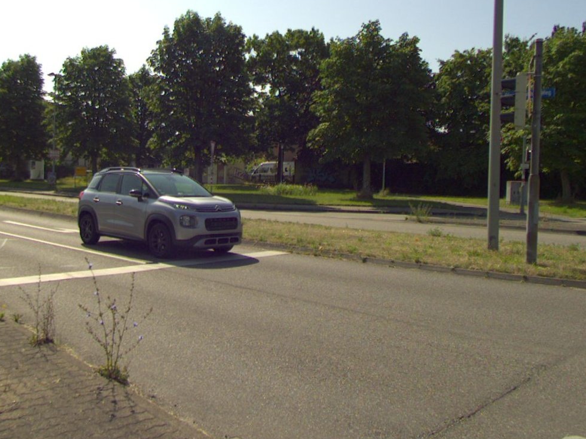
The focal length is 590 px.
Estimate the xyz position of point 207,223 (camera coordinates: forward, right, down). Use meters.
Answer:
(10.66, -1.56, 0.07)

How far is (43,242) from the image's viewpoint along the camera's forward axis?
1220 cm

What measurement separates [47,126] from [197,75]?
1455 centimetres

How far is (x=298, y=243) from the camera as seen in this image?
12208mm

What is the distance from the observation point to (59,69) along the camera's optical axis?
43.3 metres

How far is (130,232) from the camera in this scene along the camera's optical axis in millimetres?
11267

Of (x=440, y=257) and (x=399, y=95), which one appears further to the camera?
(x=399, y=95)

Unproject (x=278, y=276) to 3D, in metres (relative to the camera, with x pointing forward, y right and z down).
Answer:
(8.96, -0.24, 0.82)

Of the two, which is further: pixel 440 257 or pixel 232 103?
pixel 232 103

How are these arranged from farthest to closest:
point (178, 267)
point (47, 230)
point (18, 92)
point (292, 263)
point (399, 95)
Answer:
point (18, 92) > point (399, 95) > point (47, 230) > point (292, 263) > point (178, 267)

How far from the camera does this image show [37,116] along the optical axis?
48.7 meters

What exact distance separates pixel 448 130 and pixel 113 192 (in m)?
44.8

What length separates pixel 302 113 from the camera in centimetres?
5345

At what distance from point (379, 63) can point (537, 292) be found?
91.0ft

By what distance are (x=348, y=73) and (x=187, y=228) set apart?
2506cm

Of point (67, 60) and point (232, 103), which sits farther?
point (67, 60)

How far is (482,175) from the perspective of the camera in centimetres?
5271

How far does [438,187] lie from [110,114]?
90.2 feet

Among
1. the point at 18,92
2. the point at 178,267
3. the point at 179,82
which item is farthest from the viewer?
the point at 18,92

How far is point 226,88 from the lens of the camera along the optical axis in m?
36.4

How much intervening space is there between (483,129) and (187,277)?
139 ft

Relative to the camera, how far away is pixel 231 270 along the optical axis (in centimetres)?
938

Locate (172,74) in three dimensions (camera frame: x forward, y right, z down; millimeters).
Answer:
(37054, -7712, -8949)
